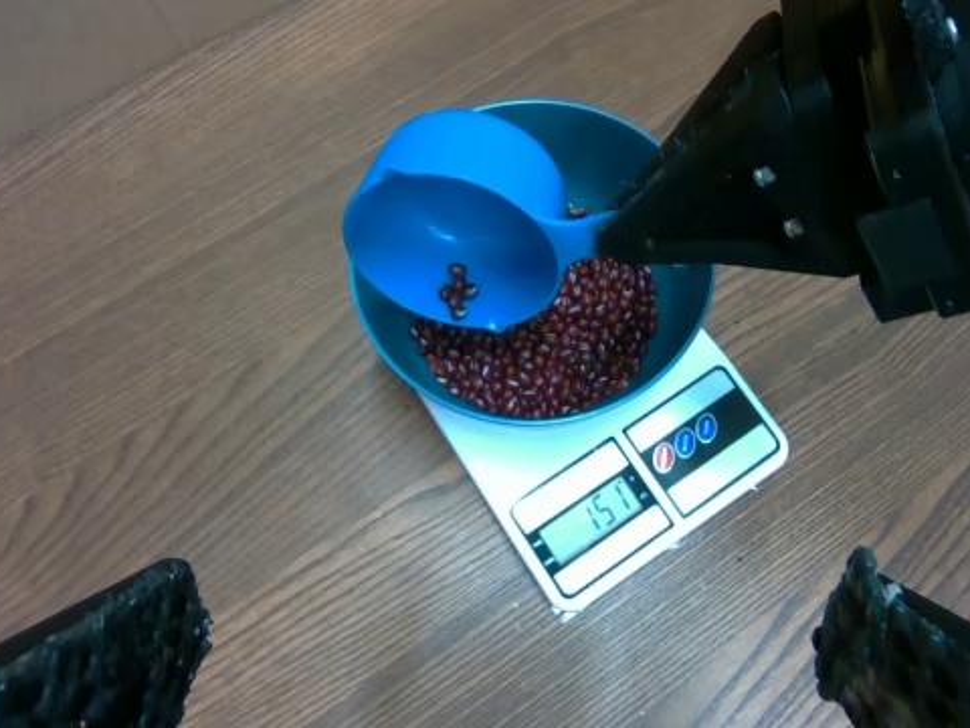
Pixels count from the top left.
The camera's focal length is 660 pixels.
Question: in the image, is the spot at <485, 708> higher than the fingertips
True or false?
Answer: false

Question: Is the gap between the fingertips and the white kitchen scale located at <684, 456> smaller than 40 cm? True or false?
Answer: true

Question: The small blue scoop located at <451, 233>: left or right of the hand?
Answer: left

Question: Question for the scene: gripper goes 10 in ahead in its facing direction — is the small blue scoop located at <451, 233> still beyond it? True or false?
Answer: false

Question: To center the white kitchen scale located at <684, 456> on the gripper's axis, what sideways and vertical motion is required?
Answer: right: 8.5 cm / down: 12.4 cm

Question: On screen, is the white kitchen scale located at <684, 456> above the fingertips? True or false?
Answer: true

